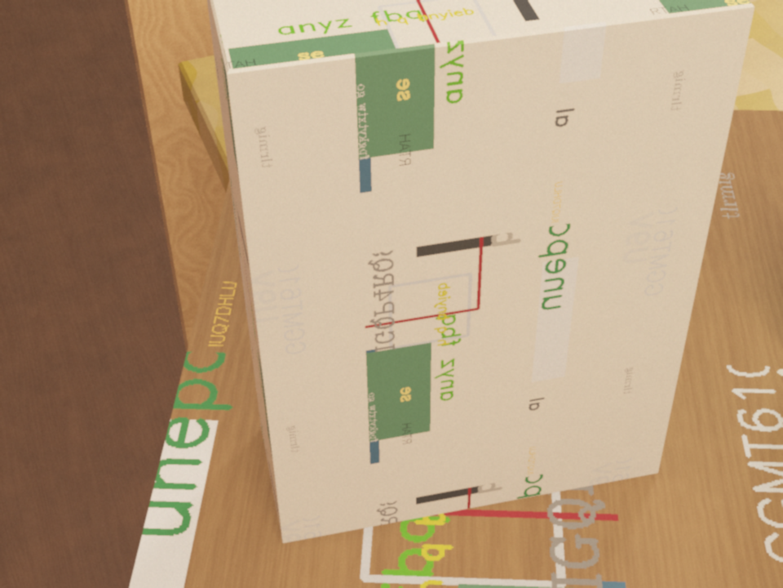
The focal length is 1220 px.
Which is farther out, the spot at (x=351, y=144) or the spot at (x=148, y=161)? the spot at (x=148, y=161)
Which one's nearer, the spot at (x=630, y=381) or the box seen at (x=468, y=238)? the box seen at (x=468, y=238)
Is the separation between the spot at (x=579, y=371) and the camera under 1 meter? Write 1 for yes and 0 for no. 1
